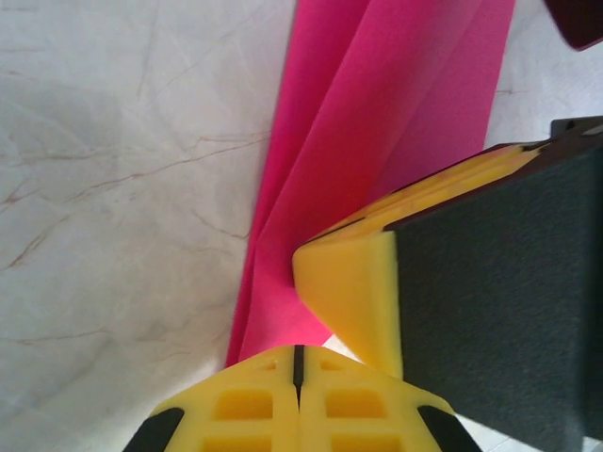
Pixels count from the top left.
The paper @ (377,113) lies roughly 7.6 cm from the fingertips.
